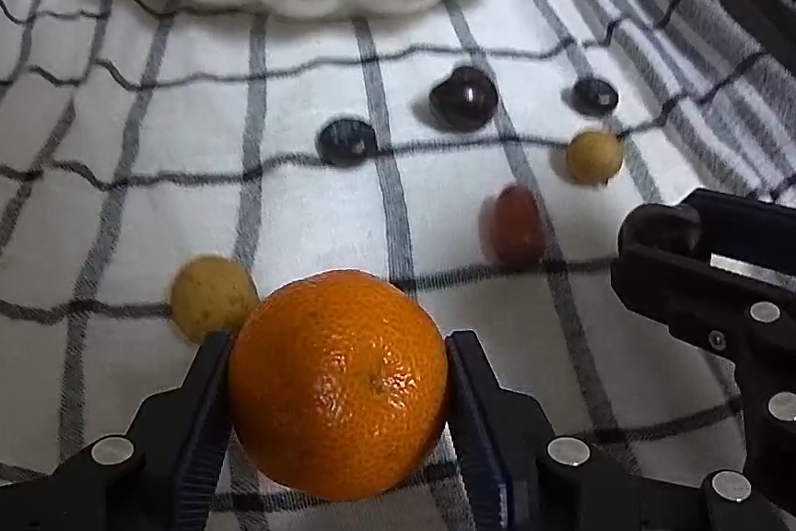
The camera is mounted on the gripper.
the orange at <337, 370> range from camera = 9.5 centimeters
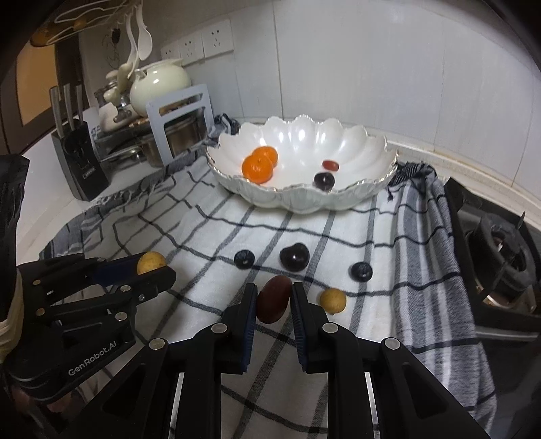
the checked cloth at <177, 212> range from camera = 29.1 centimeters
